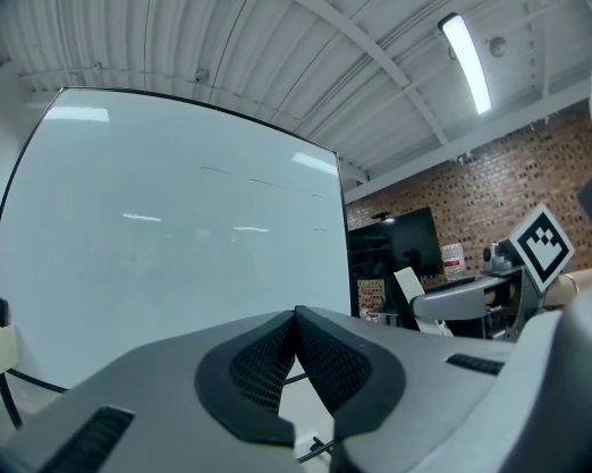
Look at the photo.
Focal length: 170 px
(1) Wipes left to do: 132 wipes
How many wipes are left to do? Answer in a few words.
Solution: 132 wipes
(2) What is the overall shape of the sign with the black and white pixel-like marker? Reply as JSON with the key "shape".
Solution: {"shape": "square"}
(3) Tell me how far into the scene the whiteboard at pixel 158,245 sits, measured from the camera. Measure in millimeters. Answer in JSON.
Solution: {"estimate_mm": 329}
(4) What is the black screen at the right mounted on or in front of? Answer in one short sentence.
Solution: The black screen is in front of the brick wall.
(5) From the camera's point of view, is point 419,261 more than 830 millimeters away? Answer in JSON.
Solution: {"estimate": true}
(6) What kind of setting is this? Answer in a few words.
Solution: An indoor workspace or lab
